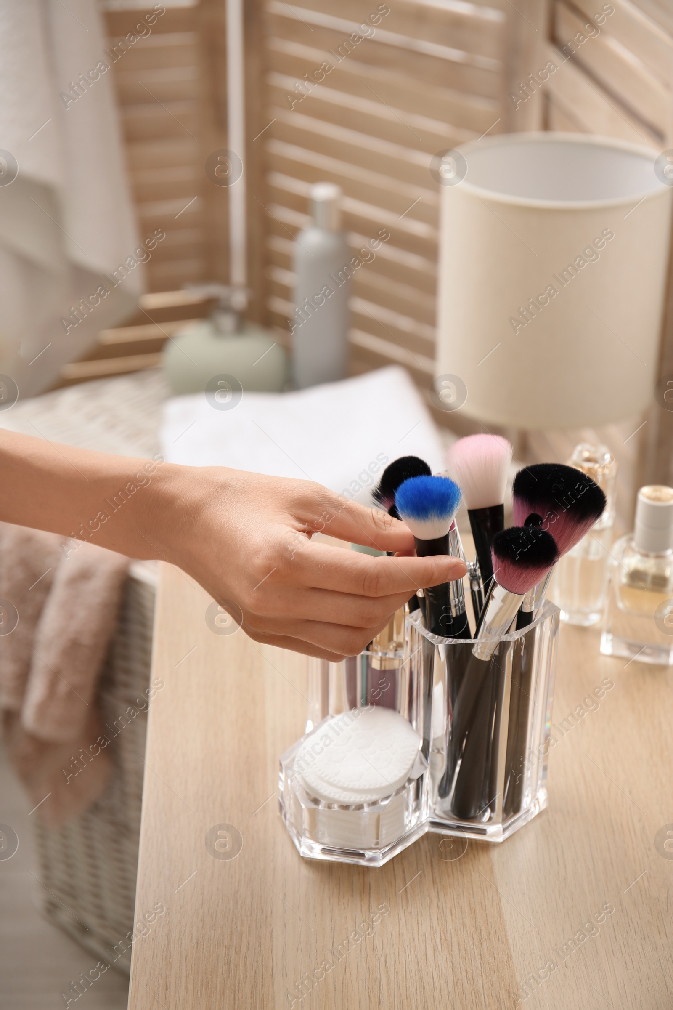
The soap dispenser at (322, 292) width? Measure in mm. About 48 millimeters
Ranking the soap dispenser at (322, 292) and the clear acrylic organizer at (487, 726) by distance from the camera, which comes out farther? The soap dispenser
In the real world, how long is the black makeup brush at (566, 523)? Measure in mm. About 161 millimeters
